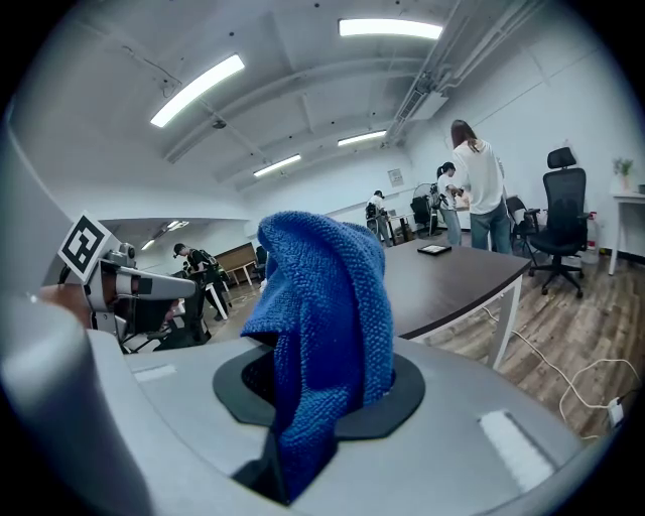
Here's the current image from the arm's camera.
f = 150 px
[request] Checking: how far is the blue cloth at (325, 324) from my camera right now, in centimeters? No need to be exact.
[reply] 6
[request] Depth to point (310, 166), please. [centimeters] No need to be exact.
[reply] 445
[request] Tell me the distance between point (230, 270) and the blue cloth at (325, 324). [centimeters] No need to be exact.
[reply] 584
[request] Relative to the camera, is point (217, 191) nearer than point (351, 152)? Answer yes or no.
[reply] Yes
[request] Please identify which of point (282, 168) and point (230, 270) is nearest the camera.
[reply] point (282, 168)
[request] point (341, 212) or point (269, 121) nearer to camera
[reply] point (269, 121)
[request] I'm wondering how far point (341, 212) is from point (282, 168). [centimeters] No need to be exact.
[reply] 226
